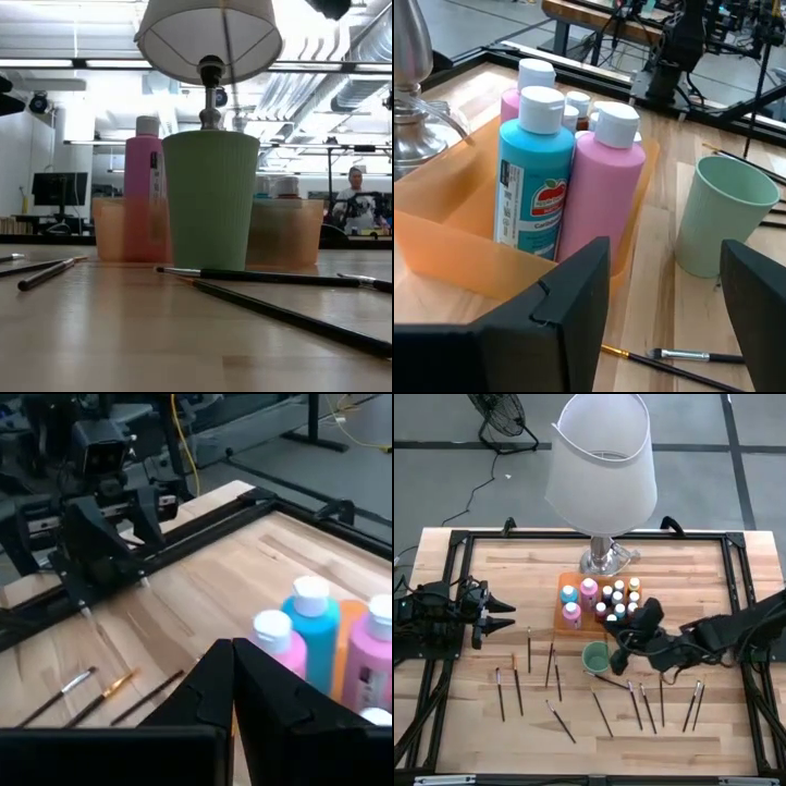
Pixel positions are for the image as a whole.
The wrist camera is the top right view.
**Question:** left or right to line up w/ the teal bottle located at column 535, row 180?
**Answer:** left

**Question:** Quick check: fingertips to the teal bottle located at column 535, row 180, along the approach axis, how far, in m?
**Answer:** 0.123

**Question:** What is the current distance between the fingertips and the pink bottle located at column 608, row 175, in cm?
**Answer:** 12.9

